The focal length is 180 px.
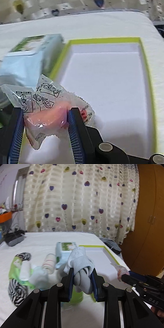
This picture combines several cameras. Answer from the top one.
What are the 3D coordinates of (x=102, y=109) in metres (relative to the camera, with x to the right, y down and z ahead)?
(0.030, 0.040, 0.261)

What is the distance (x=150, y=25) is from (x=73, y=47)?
241mm

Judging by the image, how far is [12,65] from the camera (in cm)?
28.1

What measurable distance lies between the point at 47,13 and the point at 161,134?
710mm

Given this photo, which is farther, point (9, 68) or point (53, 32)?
point (53, 32)

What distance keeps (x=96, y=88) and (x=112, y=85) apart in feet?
0.089

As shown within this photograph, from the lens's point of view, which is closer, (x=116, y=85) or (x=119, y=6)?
(x=116, y=85)

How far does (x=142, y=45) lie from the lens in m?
0.322

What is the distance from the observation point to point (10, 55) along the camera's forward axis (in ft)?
0.951

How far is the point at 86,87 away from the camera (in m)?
0.303

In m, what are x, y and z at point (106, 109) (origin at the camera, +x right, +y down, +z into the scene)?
(0.036, 0.039, 0.260)

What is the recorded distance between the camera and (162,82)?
0.936ft

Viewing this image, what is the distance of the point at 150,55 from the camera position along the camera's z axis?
35.1 centimetres

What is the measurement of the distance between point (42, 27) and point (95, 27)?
0.178m

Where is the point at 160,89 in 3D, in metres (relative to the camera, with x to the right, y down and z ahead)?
(0.129, 0.014, 0.275)

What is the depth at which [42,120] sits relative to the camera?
0.130 metres

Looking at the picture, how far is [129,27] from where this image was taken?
0.466 meters

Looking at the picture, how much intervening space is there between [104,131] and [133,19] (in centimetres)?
38.7

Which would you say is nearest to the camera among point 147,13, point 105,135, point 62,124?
point 62,124

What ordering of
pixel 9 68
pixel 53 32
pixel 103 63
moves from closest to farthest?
pixel 9 68
pixel 103 63
pixel 53 32

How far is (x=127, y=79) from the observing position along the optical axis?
11.99 inches

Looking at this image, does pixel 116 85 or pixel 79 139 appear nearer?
pixel 79 139

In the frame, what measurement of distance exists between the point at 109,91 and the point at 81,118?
186 mm
